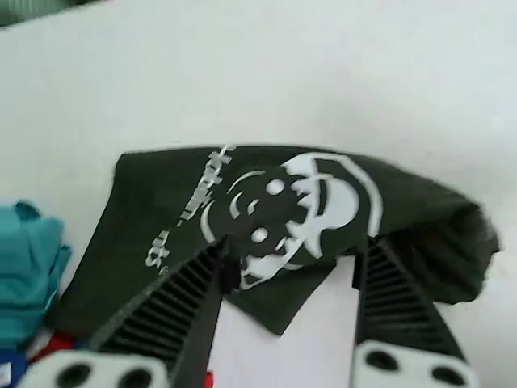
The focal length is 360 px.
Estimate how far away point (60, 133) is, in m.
0.37
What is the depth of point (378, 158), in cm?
31.8
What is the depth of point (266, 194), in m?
0.30
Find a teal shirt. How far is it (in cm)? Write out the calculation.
Location: (28, 267)
Edges: (35, 208), (35, 333)
Size in the image = 333 - 208 = 125 px
True size ~ 10.9 cm
Distance = focal length * true size / size in the image = 360 * 10.9 / 125 = 31.4 cm
